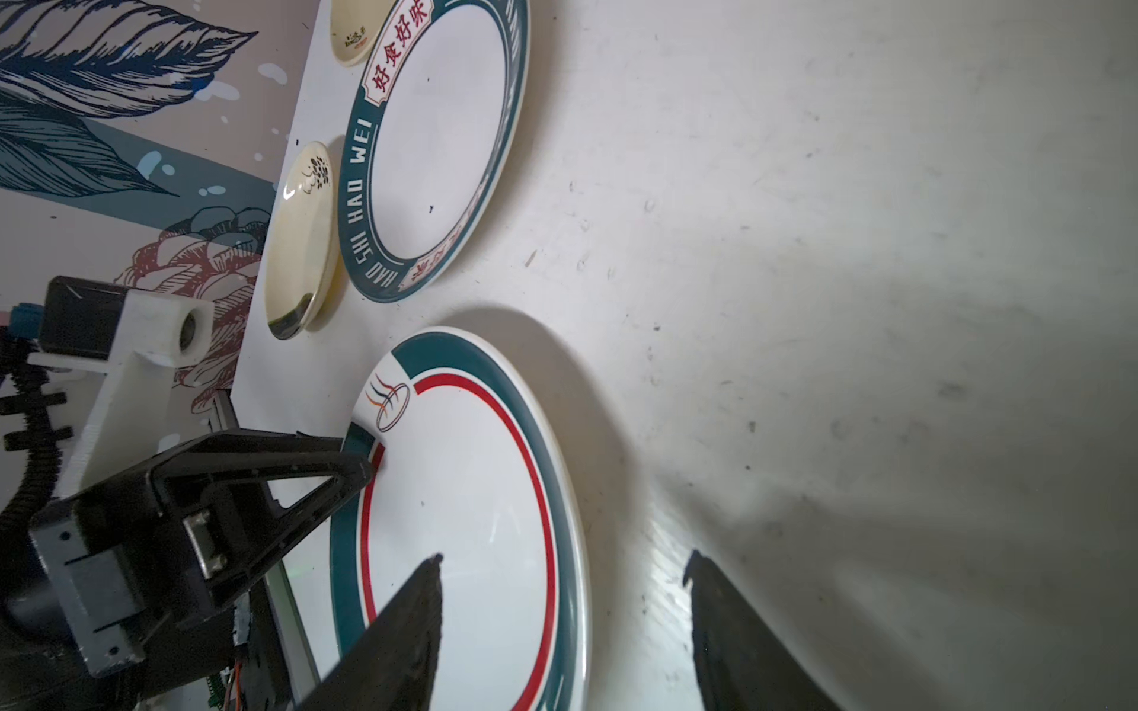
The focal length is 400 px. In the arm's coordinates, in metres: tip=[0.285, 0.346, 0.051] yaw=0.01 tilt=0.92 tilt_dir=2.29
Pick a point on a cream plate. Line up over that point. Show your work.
Cream plate: at (302, 250)
Where the gripper would land: (648, 545)
Offset right in the picture ≈ -0.330 m
Offset up in the picture ≈ 0.178 m
Picture right, in the arm's axes = (cos(yaw), sin(yaw)) = (cos(0.01), sin(0.01)) = (1.000, 0.010)
Picture up, in the arm's axes = (-sin(yaw), cos(yaw)) = (-0.010, 1.000)
Move = offset right × picture right + offset up × picture up = -0.330 × (1.000, 0.010) + 0.178 × (-0.010, 1.000) = (-0.332, 0.175) m
New position = tip + move = (0.285, 0.346) + (-0.332, 0.175) = (-0.047, 0.521) m
Length of the move = √((-0.332)² + 0.175²) = 0.375 m
Already lined up (within 0.02 m)? 0.375 ≥ 0.02, so no
